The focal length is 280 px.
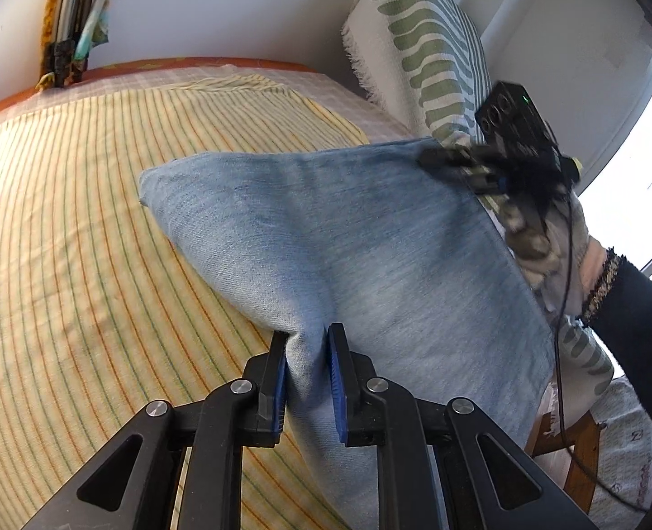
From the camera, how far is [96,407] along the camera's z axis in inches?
3.08

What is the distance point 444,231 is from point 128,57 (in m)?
0.506

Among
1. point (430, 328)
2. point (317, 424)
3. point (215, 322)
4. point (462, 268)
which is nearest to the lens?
point (317, 424)

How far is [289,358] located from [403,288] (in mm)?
86

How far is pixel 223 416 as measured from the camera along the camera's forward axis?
0.200ft

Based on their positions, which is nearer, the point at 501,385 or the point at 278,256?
the point at 278,256

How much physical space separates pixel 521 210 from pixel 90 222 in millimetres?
355

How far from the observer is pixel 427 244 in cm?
17.7

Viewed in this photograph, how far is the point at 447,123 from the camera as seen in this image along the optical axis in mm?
446

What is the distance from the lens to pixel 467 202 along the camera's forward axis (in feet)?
0.687

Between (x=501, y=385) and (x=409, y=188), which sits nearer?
(x=501, y=385)

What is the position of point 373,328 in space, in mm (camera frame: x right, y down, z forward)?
(25, 32, 139)

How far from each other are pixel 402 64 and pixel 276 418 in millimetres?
609

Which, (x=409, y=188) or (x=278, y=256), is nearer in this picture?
(x=278, y=256)

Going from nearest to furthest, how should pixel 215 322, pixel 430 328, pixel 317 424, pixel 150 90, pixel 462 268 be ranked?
pixel 317 424 → pixel 215 322 → pixel 430 328 → pixel 462 268 → pixel 150 90

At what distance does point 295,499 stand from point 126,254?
0.500 ft

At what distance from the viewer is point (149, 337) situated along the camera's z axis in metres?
0.109

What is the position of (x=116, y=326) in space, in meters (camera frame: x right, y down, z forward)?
(-0.100, 0.030, 0.103)

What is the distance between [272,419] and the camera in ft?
0.218

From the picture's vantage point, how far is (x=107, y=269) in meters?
0.115

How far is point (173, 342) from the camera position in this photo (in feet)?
0.373

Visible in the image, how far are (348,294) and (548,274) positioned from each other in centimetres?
24.2

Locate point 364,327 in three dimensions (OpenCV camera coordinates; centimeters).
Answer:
(2.0, 3.1, 13.8)
